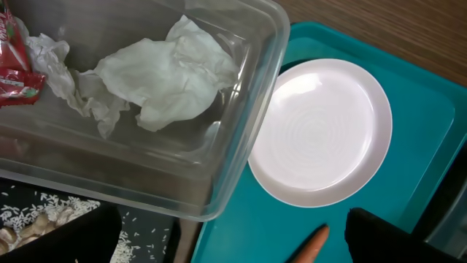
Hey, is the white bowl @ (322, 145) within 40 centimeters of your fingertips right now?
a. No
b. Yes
b
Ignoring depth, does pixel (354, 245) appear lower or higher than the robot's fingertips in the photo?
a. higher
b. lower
b
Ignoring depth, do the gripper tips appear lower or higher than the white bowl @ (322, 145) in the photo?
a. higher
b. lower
b
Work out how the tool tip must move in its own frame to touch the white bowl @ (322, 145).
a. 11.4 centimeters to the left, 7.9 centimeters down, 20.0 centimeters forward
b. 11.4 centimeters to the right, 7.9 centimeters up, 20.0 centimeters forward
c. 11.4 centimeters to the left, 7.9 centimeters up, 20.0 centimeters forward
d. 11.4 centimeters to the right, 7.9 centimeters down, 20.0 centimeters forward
d
